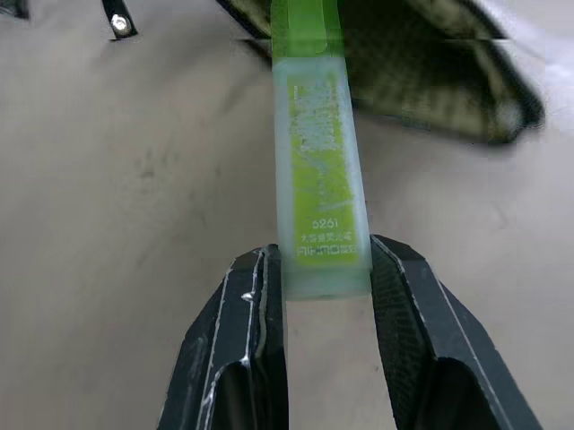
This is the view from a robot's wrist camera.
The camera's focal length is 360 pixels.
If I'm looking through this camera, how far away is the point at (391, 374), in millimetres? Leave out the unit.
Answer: 74
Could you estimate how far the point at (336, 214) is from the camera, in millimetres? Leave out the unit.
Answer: 93
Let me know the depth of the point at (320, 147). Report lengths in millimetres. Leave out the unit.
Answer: 100
